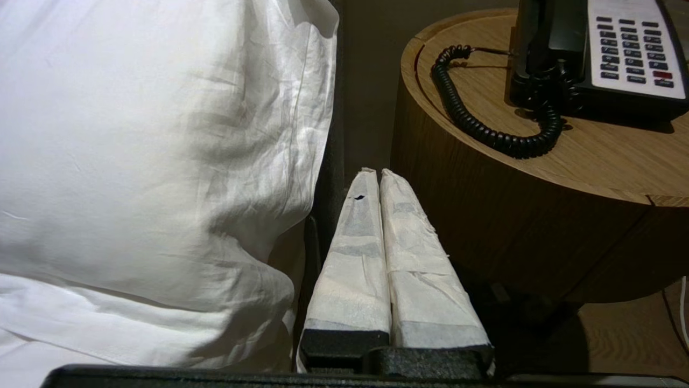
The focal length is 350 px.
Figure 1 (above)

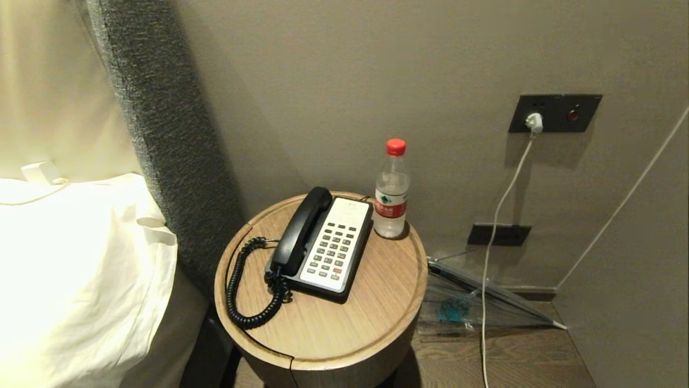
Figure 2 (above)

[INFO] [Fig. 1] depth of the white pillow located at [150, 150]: 23.1 cm
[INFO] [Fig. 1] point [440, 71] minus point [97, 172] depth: 17.0 cm
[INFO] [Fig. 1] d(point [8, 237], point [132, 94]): 11.9 cm
